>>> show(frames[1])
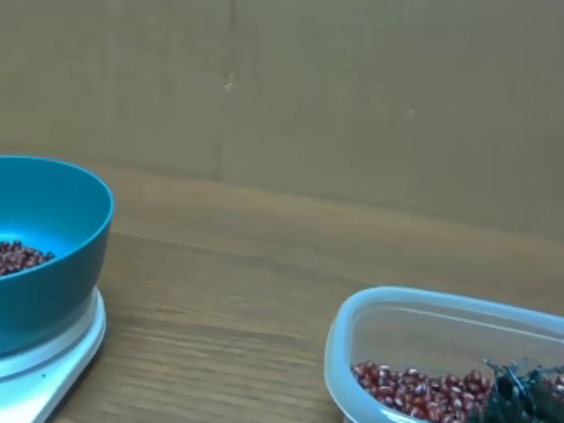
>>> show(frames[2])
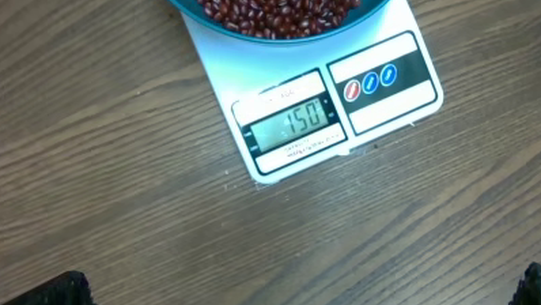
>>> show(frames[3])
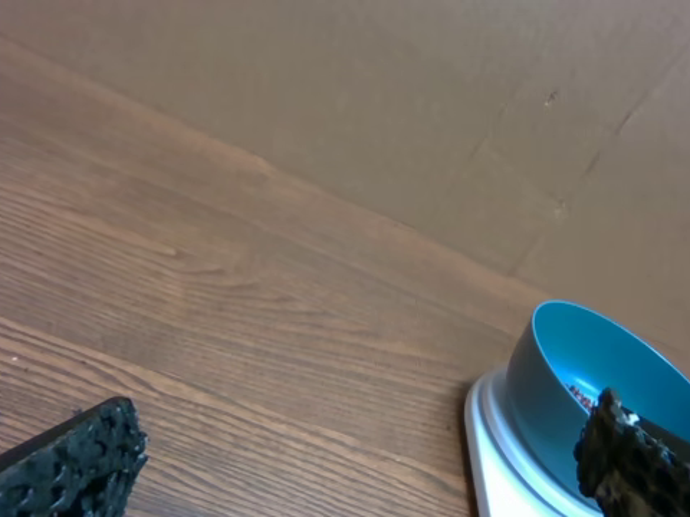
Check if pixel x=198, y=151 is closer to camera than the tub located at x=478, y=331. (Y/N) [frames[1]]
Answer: N
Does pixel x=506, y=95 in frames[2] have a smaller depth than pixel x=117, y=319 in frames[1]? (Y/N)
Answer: Y
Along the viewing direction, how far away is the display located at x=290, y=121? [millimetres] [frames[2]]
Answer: 315 mm
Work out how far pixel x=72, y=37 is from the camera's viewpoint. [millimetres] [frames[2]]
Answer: 339 mm
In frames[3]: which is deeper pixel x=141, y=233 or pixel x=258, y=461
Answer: Pixel x=141, y=233
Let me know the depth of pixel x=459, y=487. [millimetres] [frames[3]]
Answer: 314 mm
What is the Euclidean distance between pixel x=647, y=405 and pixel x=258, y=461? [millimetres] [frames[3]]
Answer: 317 mm
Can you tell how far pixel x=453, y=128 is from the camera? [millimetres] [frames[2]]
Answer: 328 mm
